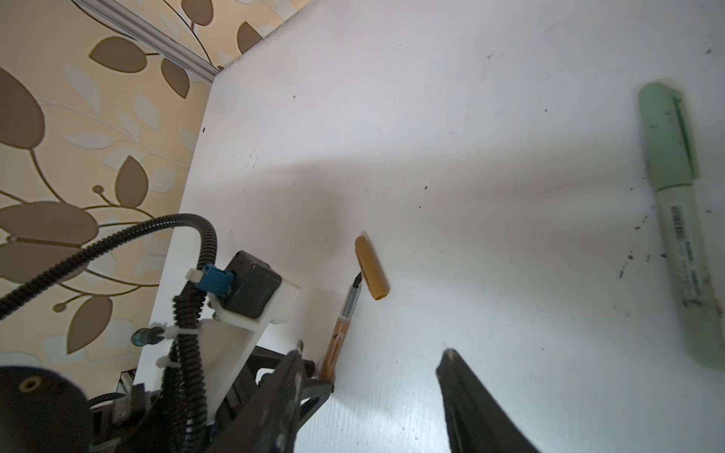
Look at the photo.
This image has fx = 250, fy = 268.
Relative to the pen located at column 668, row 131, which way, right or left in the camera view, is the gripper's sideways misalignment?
Left

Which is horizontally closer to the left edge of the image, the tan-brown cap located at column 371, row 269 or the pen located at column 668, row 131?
The tan-brown cap

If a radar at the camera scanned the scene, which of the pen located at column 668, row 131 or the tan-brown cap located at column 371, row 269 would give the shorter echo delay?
The pen

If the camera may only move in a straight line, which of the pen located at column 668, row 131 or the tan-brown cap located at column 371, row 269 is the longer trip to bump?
The tan-brown cap

